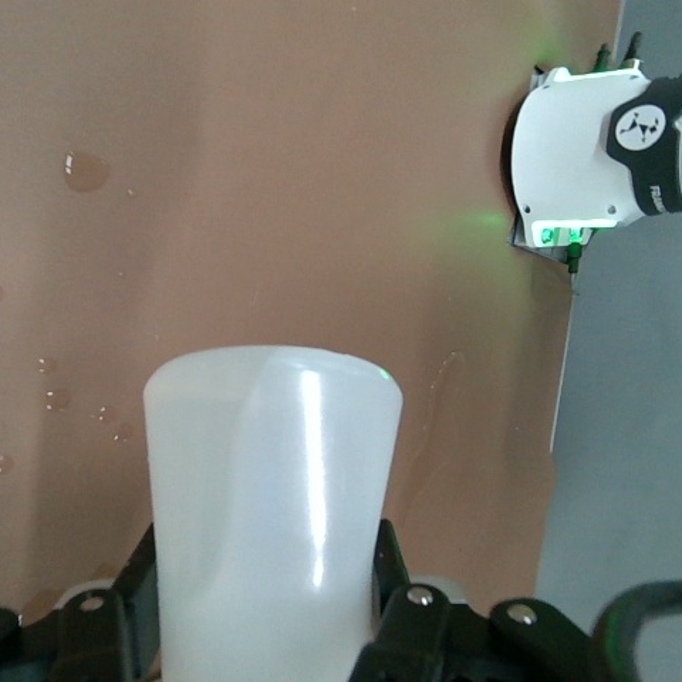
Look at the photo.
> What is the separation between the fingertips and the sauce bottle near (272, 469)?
Measured at the fingertips, my distance to the sauce bottle near (272, 469) is 51 mm.
